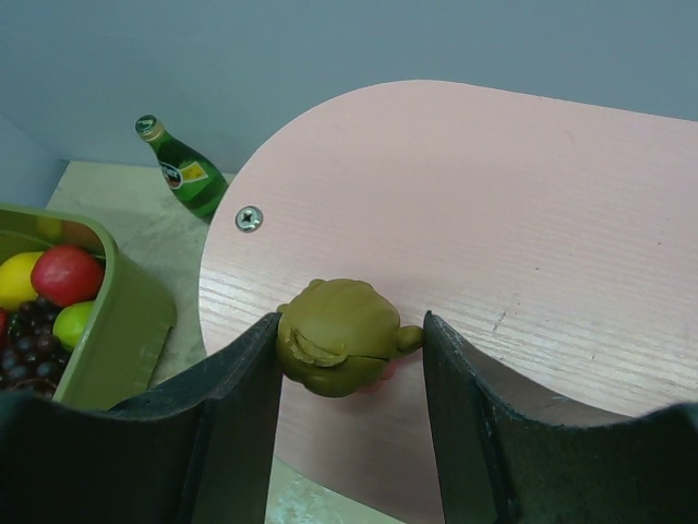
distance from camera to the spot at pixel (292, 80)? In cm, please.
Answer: 46
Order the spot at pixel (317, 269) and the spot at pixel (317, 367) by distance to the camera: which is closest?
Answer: spot at pixel (317, 367)
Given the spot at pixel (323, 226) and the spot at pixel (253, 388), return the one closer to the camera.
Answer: spot at pixel (253, 388)
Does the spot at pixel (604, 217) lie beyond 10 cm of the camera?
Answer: Yes
